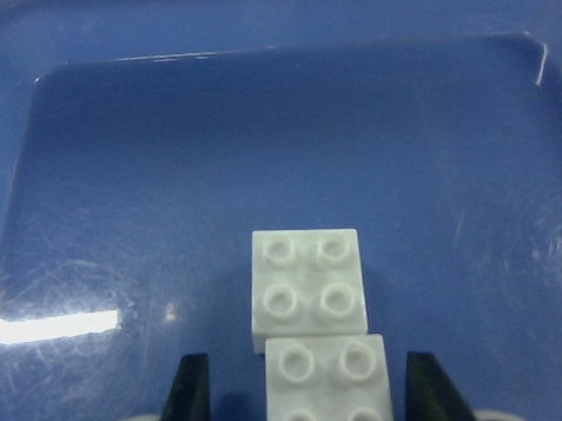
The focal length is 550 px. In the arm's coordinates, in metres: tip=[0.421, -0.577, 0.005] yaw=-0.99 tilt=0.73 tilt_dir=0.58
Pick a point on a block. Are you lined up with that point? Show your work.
Block: at (328, 382)
Spot straight below the gripper: (306, 382)
Error right in the image ≈ 0.004 m
Error up in the image ≈ -0.005 m
Image right, in the arm's axes = (cos(yaw), sin(yaw)) = (cos(-0.99), sin(-0.99)) = (0.549, -0.836)
Image up, in the arm's axes = (-sin(yaw), cos(yaw)) = (0.836, 0.549)
Move = error right × image right + error up × image up = 0.004 × (0.549, -0.836) + (-0.005) × (0.836, 0.549) = (-0.002, -0.006) m
New position = tip + move = (0.421, -0.577) + (-0.002, -0.006) = (0.419, -0.583) m
Length of the move = √((-0.002)² + (-0.006)²) = 0.006 m
Lined up (within 0.02 m)? 0.006 < 0.02, so yes
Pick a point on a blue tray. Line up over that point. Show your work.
Blue tray: at (437, 102)
Spot straight below the gripper: (306, 382)
Error right in the image ≈ 0.057 m
Error up in the image ≈ 0.107 m
Image right, in the arm's axes = (cos(yaw), sin(yaw)) = (cos(-0.99), sin(-0.99)) = (0.549, -0.836)
Image up, in the arm's axes = (-sin(yaw), cos(yaw)) = (0.836, 0.549)
Move = error right × image right + error up × image up = 0.057 × (0.549, -0.836) + 0.107 × (0.836, 0.549) = (0.121, 0.011) m
New position = tip + move = (0.421, -0.577) + (0.121, 0.011) = (0.542, -0.566) m
Length of the move = √(0.121² + 0.011²) = 0.121 m
Lined up before the move (within 0.02 m)? 0.121 ≥ 0.02, so no
